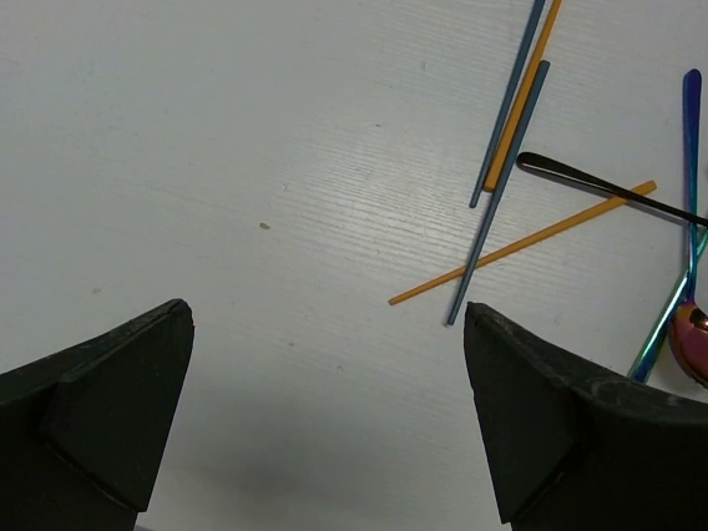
Question: What's the depth of point (684, 289) in this frame (centimetres)?
Answer: 31.5 centimeters.

Question: What's the spatial distance between point (233, 397) and point (365, 82) (centimetres)?
Answer: 22.7 centimeters.

Question: By how much does the camera's distance to point (256, 405) exceed its distance to point (607, 529) (centimetres)?
Answer: 24.3 centimeters.

Question: what is distance of point (233, 397) to the camera
Measure in centimetres.
Answer: 31.6 centimeters.

Question: Report the depth value at point (365, 82). Measure in centimetres.
Answer: 33.1 centimeters.

Question: what is distance of point (66, 90) to the camera
Measure in centimetres.
Answer: 33.6 centimeters.

Question: Estimate the distance from the camera to point (161, 478). Measure in centimetres.
Answer: 31.3 centimeters.

Question: Checking: how far is point (256, 405) from point (607, 529) (centimetres)?
Answer: 26.8 centimeters.

